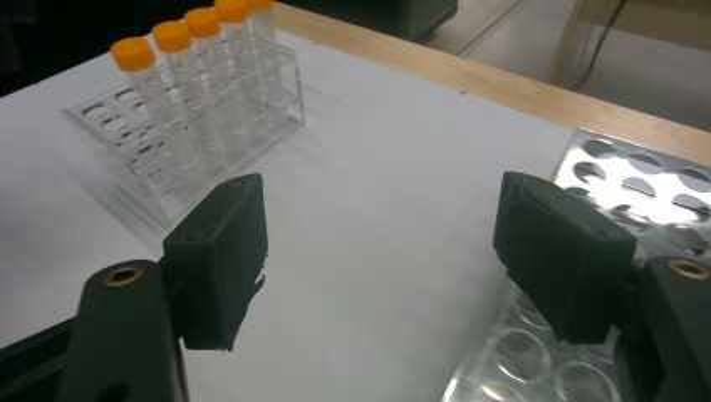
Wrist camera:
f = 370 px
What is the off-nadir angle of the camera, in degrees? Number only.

40

